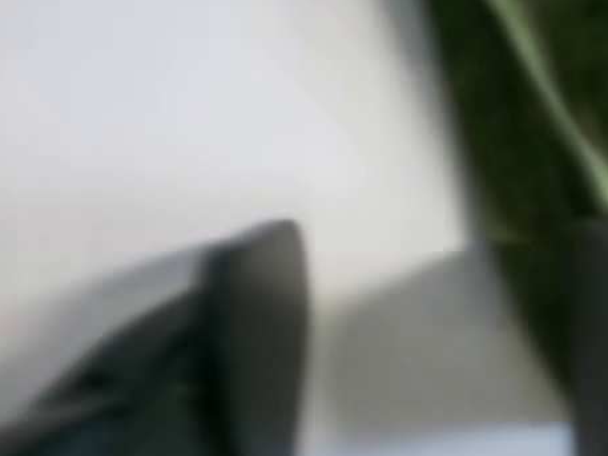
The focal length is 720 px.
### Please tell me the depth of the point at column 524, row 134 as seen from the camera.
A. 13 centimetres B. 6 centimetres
A

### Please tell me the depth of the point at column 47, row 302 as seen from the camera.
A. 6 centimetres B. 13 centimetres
B

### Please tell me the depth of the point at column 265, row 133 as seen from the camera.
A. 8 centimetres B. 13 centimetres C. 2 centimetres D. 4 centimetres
B

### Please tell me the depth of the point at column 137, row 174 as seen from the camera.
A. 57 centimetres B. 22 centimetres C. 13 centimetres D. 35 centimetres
C

